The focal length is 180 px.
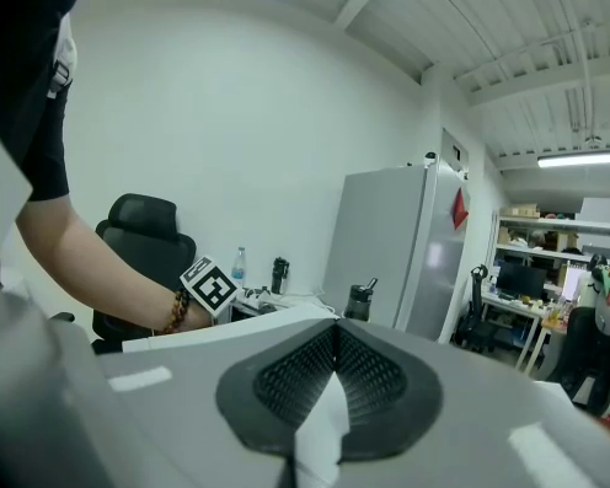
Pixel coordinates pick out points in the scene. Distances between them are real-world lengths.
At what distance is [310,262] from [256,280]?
33.1 cm

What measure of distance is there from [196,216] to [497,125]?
3.294m

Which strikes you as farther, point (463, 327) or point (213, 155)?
point (463, 327)

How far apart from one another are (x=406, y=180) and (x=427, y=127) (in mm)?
1028

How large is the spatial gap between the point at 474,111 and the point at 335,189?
1.916 metres

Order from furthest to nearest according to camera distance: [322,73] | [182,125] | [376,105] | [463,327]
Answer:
[463,327] > [376,105] > [322,73] > [182,125]

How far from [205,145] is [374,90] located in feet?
4.046

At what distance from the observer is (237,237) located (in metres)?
0.989

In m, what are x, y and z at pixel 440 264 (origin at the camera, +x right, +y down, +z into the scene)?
(0.563, 0.099, 0.652)

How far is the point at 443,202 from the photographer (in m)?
0.575

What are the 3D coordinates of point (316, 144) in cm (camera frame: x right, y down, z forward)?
(5.6, -59.7, 102.6)

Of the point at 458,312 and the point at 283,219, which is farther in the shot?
the point at 458,312

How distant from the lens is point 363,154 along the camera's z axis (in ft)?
3.694

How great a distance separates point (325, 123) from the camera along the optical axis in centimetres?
101.6

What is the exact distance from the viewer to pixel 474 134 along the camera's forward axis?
1208 mm

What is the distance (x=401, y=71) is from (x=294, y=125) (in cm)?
122.9

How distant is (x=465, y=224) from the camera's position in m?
0.749

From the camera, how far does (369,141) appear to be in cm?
112.2

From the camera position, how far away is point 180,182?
0.855 meters

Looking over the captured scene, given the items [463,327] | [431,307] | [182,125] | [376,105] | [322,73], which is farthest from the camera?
[463,327]

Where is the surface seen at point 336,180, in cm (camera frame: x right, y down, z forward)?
(18.8, -39.8, 109.9)

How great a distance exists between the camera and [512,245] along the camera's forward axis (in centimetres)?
164.9

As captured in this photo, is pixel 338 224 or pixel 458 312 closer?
pixel 338 224
